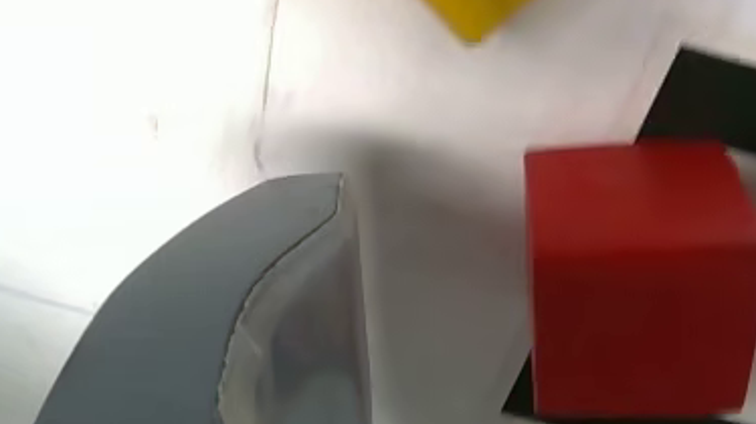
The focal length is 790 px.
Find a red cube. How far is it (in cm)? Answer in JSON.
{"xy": [645, 233], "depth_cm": 13.8}
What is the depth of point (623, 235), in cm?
13.9
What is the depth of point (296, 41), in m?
0.163
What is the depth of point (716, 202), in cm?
14.3
